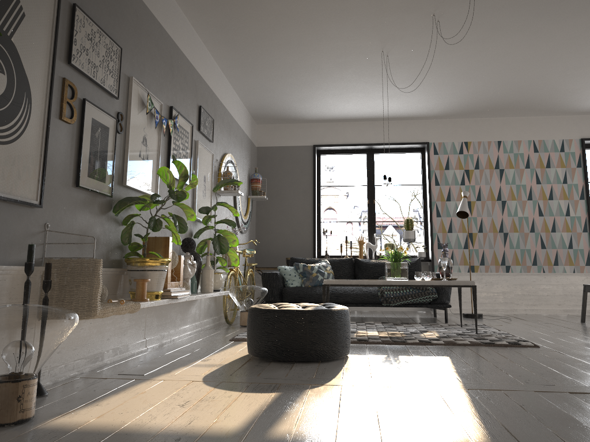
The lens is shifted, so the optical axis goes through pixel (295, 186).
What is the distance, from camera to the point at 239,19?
4952 mm

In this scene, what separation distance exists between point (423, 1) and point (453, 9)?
34 centimetres

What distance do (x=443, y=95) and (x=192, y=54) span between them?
3619 millimetres

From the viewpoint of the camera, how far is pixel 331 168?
39.7 metres

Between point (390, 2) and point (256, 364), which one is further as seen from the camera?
point (390, 2)

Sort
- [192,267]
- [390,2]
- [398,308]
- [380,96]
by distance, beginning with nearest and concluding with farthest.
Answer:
[192,267] → [390,2] → [380,96] → [398,308]

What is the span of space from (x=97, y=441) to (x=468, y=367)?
7.42 feet

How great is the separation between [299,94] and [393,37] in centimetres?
199

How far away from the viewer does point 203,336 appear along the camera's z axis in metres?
4.60

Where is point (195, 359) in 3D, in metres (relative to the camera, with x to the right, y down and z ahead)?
(-0.66, 1.15, 3.38)

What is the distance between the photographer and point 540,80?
647cm

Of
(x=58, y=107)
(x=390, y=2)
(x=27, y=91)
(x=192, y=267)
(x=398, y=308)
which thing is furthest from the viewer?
(x=398, y=308)

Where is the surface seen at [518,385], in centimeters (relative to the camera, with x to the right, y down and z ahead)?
(116, 103, 263)

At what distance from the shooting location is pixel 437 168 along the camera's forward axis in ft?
26.2

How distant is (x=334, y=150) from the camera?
8.42 metres

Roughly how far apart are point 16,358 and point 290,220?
6.29 m

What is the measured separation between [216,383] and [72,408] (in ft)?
2.40

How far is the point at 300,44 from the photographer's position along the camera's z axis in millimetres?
5467

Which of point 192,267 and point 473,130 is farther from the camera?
point 473,130

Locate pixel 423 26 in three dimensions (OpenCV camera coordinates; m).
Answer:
(1.28, -1.59, 5.06)

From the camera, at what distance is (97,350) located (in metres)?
3.14

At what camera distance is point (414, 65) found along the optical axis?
6.01 meters

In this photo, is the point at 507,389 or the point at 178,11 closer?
the point at 507,389
